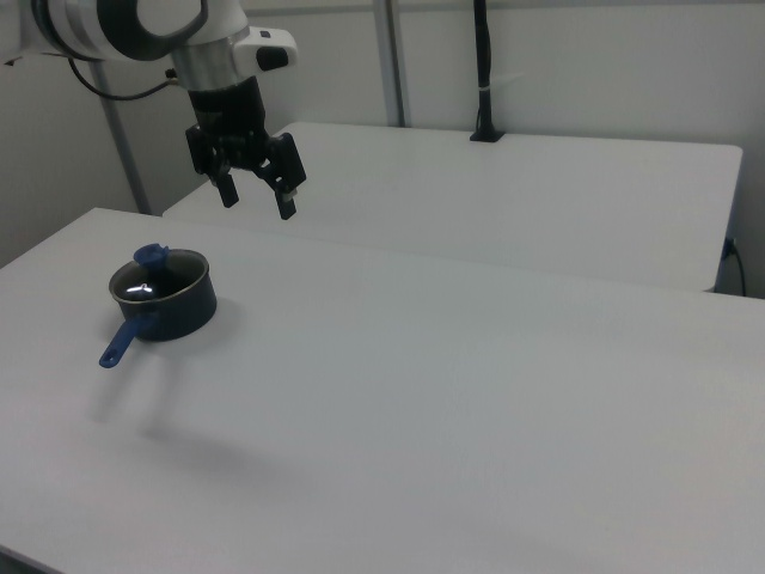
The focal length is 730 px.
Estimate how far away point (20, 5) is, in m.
0.670
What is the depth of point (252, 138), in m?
0.801
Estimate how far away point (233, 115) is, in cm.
77.7
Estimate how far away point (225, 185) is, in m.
0.889
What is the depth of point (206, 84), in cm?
74.7
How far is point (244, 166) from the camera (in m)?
0.837
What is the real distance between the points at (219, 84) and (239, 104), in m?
0.034
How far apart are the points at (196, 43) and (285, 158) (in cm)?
14.8
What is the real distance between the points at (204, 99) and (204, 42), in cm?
6.3
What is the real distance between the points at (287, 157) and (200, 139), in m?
0.126
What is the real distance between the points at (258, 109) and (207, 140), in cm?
9.3
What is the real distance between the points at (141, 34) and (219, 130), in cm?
15.9
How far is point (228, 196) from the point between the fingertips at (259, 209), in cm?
4.6
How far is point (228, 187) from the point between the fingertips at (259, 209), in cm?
5.0
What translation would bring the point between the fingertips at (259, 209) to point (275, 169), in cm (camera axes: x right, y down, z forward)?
2.7, -4.1, -5.4
